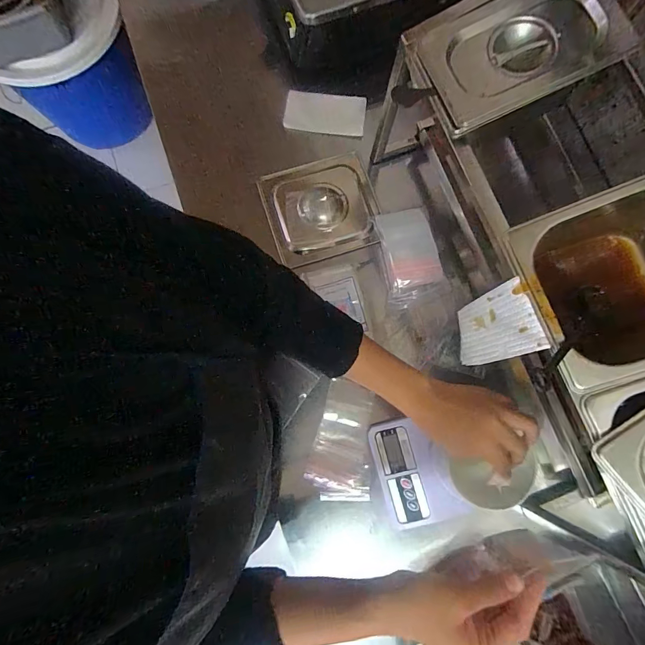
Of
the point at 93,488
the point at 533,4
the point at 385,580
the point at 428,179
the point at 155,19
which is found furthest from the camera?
the point at 93,488

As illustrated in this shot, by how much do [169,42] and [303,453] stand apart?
82.7 centimetres

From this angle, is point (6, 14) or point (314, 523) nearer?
point (314, 523)

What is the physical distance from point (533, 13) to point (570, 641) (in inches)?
28.63

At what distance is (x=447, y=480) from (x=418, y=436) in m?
0.07

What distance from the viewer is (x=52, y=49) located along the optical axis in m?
1.13

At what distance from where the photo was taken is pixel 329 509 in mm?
525

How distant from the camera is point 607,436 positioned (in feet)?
1.06

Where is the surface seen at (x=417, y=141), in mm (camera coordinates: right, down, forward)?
(151, -288, 606)

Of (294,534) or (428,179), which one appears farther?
(428,179)

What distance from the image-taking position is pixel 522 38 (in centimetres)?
37.3

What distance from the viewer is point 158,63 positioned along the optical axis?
2.646ft

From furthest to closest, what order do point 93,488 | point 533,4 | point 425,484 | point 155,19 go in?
point 93,488 → point 155,19 → point 425,484 → point 533,4

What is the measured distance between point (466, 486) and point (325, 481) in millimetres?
187

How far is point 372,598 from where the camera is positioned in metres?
0.33

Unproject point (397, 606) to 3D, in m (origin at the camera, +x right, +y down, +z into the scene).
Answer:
(0.062, 0.235, 0.316)

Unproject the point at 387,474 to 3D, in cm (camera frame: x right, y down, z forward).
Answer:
(8.9, 20.8, 51.9)

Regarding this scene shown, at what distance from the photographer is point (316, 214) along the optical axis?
596mm

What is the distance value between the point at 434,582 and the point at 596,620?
1.352ft

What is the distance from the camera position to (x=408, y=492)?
1.681 feet

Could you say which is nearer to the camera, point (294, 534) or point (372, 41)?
point (294, 534)

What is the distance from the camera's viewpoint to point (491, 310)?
40.0 cm

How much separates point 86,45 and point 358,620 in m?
1.53
